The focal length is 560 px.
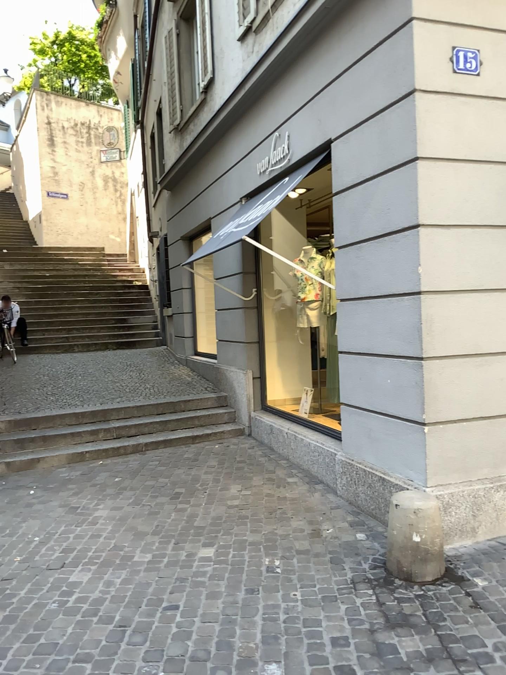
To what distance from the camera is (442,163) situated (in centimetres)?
347

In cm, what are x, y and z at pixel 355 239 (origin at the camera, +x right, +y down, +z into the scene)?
(73, -69, 406)

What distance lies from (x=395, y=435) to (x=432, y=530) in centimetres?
75

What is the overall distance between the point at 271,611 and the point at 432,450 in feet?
4.59

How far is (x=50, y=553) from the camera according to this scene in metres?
3.61

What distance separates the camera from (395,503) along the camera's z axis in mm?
3223

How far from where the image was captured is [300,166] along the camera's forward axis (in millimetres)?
4926

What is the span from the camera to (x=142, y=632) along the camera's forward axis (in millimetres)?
2715

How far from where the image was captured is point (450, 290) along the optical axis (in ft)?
11.5

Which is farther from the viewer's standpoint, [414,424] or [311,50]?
[311,50]

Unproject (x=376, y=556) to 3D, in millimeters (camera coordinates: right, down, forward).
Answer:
(740, 1330, 3387)

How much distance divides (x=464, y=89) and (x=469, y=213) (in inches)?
30.2

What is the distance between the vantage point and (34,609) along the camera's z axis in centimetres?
298

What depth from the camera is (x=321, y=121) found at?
4.45 meters

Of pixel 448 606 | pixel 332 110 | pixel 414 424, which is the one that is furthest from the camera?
pixel 332 110

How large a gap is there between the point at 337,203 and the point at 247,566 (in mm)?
2628

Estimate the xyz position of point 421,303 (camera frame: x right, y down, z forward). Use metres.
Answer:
(1.02, -0.20, 3.43)

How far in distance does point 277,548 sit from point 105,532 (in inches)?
48.2

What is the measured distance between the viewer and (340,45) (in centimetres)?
412

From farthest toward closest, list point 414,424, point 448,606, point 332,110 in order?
point 332,110 → point 414,424 → point 448,606

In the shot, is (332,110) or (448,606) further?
(332,110)

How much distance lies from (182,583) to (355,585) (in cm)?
97
